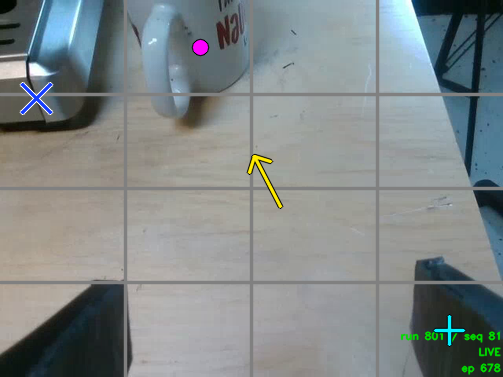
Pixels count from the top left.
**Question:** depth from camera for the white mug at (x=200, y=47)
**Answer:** 12.9 in.

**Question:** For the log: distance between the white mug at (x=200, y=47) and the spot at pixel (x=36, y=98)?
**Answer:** 4.6 in.

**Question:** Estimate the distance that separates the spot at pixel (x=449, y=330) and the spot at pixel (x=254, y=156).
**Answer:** 10.1 in.

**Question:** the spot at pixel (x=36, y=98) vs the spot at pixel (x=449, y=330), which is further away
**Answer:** The spot at pixel (x=36, y=98).

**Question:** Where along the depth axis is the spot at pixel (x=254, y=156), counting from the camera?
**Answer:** 13.3 in.

